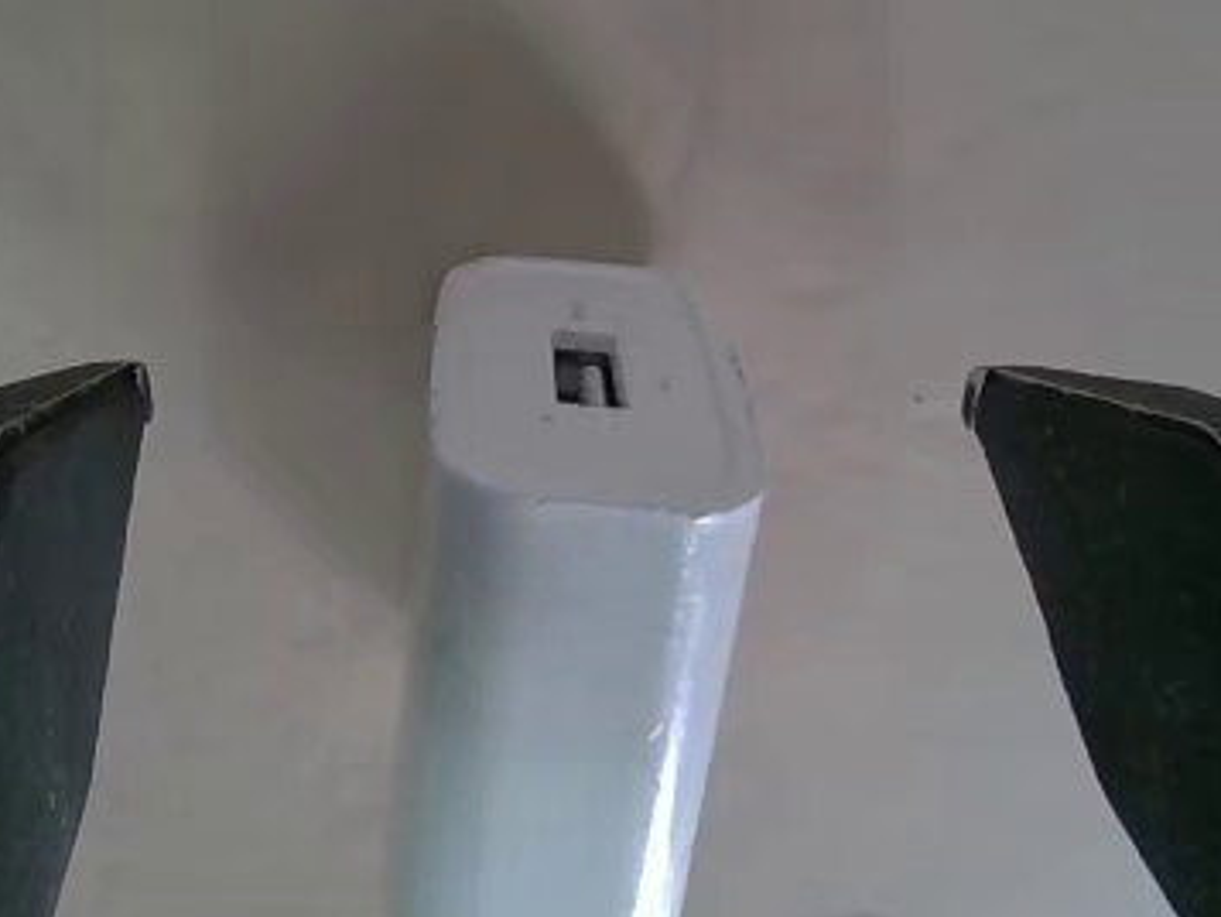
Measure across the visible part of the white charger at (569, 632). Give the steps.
Physical size ≈ 2.2 cm
Edge pixels: (420, 620), (733, 646)
Size in pixels = √((733 − 420)² + (646 − 620)²) = 314 px
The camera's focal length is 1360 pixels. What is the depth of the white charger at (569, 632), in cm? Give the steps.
Depth = focal length × physical size / size in pixels = 1360 × 2.2 / 314 = 9.5 cm
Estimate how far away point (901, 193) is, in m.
0.122
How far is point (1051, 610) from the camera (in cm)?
9.7
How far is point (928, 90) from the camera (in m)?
0.118
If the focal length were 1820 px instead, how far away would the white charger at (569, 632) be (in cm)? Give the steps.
Depth = focal length × physical size / size in pixels = 1820 × 2.2 / 314 = 12.8 cm
